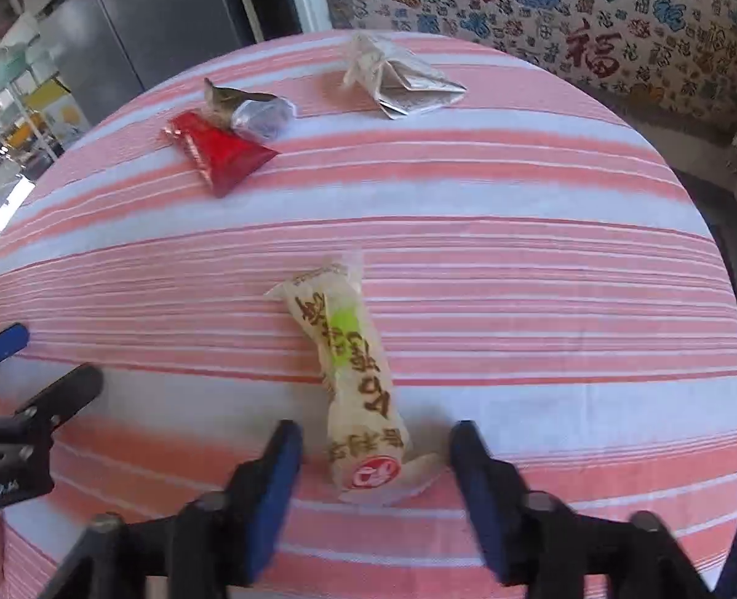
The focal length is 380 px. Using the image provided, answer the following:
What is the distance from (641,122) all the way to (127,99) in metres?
1.493

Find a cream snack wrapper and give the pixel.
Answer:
[354, 371]

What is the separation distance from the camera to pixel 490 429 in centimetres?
14.8

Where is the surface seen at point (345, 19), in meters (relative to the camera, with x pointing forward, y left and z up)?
(0.693, 0.055, 0.640)

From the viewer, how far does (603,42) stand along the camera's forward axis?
536mm

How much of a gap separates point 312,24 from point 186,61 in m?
0.405

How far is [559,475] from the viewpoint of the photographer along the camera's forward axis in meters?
0.133

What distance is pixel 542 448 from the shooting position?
5.56 inches

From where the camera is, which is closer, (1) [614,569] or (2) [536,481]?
(1) [614,569]

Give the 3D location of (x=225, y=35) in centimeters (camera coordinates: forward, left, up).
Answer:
(72.9, 35.4, 66.5)

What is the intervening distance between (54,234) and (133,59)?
92.3 cm

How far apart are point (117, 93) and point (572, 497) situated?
4.831 feet

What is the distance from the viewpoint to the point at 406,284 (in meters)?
0.190

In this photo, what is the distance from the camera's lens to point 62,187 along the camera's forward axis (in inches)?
13.52

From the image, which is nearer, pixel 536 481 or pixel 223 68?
pixel 536 481

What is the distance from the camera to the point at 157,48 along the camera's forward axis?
30.39 inches

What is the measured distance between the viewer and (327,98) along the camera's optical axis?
0.302 metres

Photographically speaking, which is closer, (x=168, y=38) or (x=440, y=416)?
(x=440, y=416)
